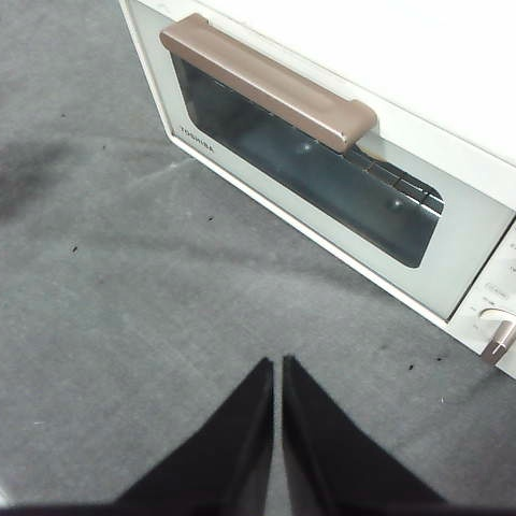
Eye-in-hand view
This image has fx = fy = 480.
distance from camera to the oven - 0.309 m
the handle physical width - 0.024 m
